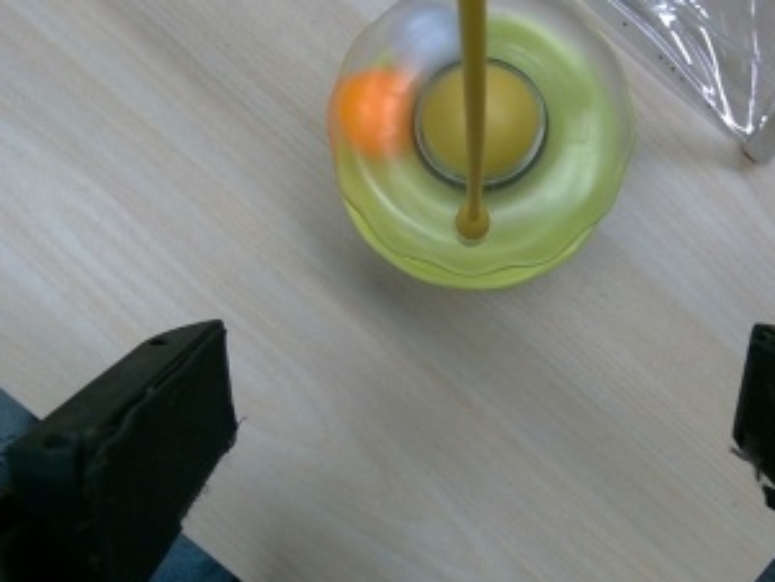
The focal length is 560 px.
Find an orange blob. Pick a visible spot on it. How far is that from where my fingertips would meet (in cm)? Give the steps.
Where the fingertips would meet: pixel (475, 341), depth ≈ 11.2 cm
Orange blob: pixel (374, 96), depth ≈ 15.2 cm
Forward = object depth - fingertip depth = 15.2 - 11.2 = 4.0 cm
Right of the fingertips ≈ -2.4 cm
Down from the fingertips ≈ -6.4 cm
Straight-line distance = √(forward² + right² + down²) = √(4.0² + (-2.4)² + (-6.4)²) = 7.9 cm
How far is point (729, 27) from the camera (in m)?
0.213
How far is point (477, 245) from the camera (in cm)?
15.4
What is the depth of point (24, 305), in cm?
20.2
